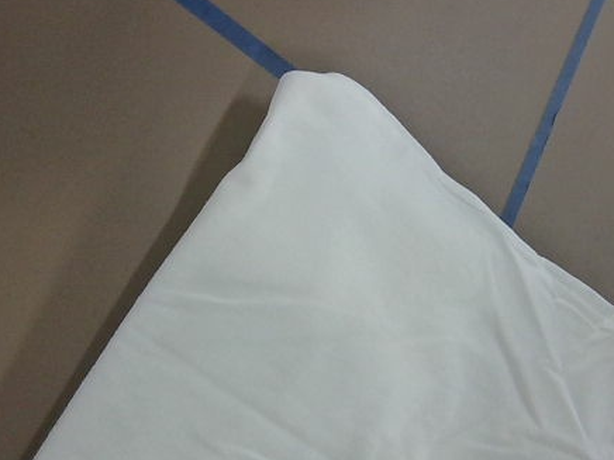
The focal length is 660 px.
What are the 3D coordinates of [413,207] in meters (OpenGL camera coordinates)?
(0.053, 0.011, -0.321)

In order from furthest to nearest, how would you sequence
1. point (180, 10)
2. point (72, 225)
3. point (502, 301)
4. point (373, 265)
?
point (502, 301) > point (373, 265) > point (180, 10) > point (72, 225)

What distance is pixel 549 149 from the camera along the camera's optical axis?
0.370 m

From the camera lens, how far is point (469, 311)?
0.334 meters

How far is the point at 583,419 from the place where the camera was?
1.186 feet

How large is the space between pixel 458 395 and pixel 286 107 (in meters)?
0.166

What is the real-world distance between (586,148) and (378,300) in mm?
170

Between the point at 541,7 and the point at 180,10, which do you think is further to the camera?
the point at 541,7

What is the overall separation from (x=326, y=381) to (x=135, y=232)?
0.107 m

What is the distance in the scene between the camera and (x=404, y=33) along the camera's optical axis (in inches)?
13.20

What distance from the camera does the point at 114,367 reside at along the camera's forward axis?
266 mm

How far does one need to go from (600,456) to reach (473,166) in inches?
7.00

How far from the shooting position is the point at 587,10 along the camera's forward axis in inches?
15.42

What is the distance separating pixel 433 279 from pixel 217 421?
0.123m

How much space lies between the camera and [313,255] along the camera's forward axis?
30.0 cm

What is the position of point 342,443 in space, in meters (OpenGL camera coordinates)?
(0.016, -0.097, -0.301)

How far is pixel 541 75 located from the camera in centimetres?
37.2

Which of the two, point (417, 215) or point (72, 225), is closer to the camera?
point (72, 225)

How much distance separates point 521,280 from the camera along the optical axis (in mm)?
352

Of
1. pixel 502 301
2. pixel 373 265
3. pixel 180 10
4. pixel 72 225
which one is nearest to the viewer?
pixel 72 225

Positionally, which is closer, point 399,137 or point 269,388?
point 269,388

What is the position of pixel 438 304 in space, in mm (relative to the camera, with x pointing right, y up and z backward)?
(66, -37, -327)

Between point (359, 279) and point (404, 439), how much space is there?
0.260ft
